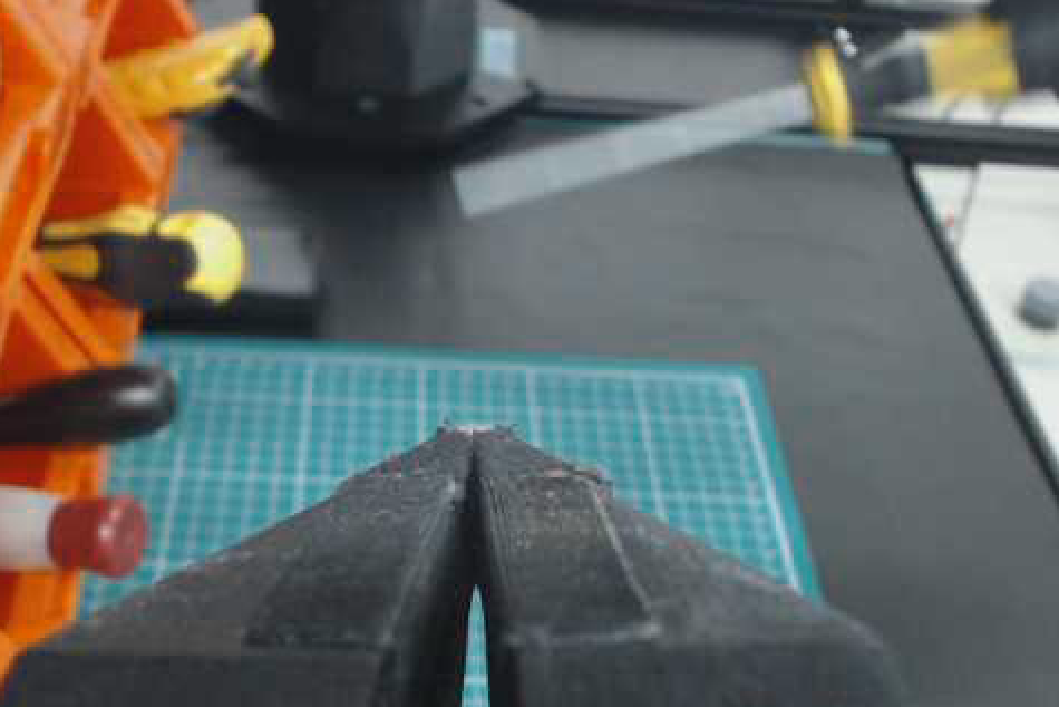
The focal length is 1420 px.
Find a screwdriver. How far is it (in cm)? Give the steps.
Location: (117, 404)
Opposite edges: (69, 377), (77, 443)
Apparent size = sqrt((77 - 69)**2 + (443 - 377)**2) = 66 px
Actual size ~ 1.7 cm
Depth = focal length * actual size / apparent size = 1420 * 1.7 / 66 = 36.6 cm
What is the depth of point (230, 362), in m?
0.650
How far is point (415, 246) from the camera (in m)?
0.736
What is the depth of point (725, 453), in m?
0.643
